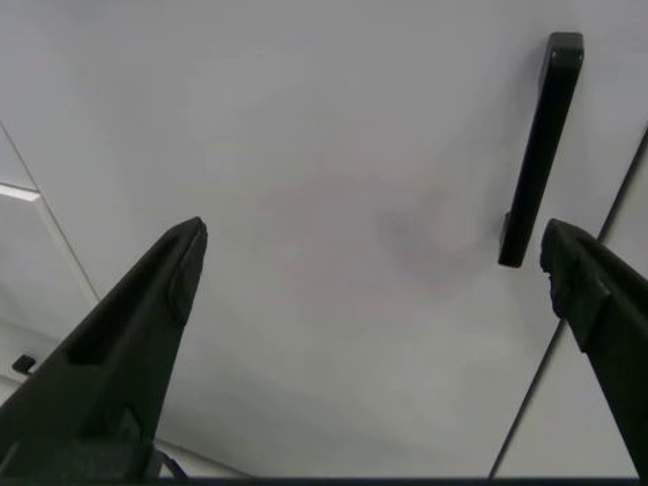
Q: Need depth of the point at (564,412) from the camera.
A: 27.2 cm.
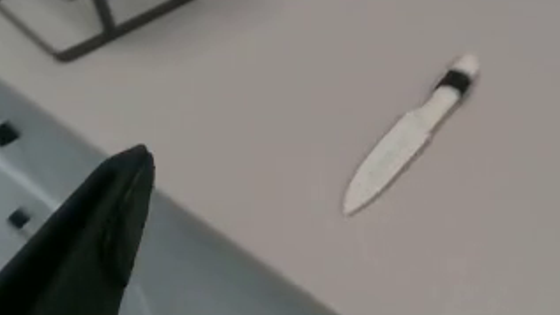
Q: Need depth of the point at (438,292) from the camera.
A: 34.4 cm.
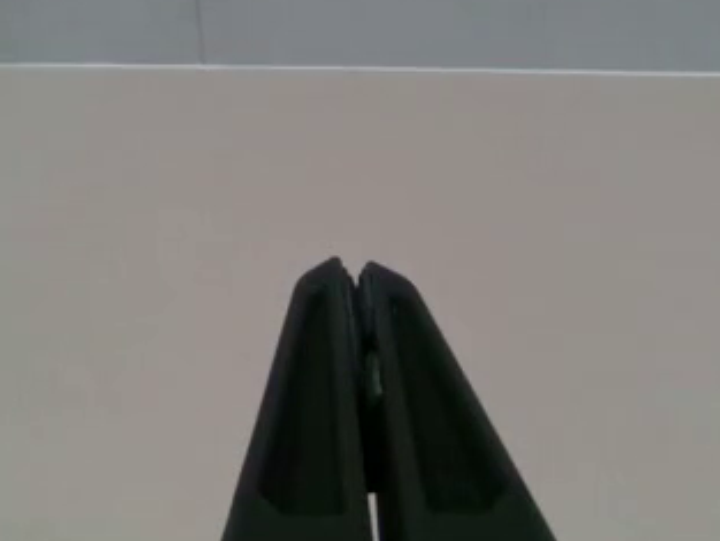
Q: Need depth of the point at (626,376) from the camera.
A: 40.3 cm.
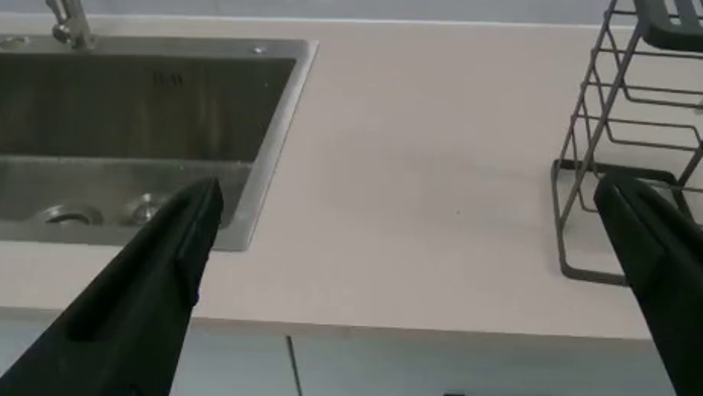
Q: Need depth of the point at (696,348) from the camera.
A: 8.5 cm.
